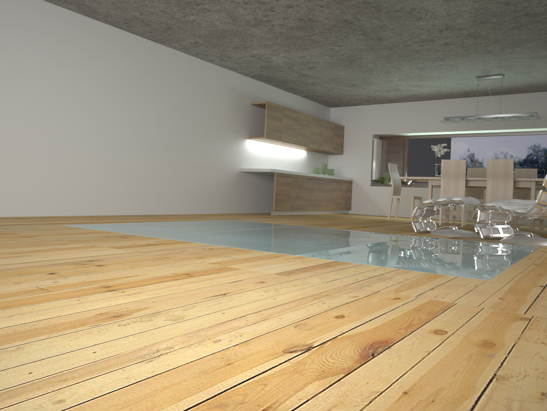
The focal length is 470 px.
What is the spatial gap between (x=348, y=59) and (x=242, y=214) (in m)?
3.08

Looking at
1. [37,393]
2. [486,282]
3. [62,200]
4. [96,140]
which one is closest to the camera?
[37,393]

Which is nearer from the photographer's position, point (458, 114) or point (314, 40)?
point (314, 40)

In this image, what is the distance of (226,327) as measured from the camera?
1.30 metres

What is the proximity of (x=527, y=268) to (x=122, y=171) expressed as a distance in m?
5.04

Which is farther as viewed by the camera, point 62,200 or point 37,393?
point 62,200

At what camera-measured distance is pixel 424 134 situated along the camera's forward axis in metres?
10.2

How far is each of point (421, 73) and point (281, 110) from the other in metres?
2.52

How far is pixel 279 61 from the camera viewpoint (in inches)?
292

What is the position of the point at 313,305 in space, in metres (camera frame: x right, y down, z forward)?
(0.14, 0.39, 1.61)

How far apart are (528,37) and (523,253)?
139 inches

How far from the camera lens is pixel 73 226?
4.27 metres

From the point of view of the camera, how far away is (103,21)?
235 inches

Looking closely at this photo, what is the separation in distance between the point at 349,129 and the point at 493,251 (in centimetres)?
737

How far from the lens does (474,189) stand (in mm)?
8621

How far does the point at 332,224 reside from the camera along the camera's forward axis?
6.33m

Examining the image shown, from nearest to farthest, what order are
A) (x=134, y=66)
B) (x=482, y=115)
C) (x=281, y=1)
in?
(x=281, y=1)
(x=134, y=66)
(x=482, y=115)

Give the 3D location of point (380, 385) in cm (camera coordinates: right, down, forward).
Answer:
(21, 39, 95)

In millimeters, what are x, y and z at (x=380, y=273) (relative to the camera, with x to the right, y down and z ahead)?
(538, 410, 2377)

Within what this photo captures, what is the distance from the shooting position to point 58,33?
553 cm

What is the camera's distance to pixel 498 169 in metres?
6.83

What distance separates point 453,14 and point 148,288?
486 cm
